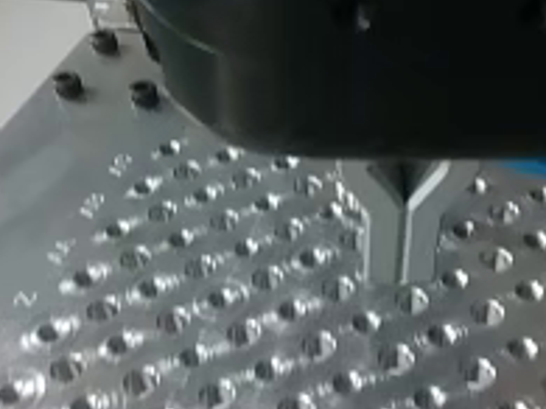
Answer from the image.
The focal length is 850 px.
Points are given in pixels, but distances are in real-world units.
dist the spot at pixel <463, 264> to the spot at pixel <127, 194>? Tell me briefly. Looks like 10.6 centimeters.
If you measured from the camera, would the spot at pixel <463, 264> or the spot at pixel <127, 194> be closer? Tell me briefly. The spot at pixel <463, 264>, by the look of it.
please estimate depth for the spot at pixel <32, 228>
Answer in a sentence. I'd estimate 25.9 centimeters.
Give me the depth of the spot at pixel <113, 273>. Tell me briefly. Around 24.1 centimeters.
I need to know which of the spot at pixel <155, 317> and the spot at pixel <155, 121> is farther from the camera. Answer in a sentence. The spot at pixel <155, 121> lies farther out.
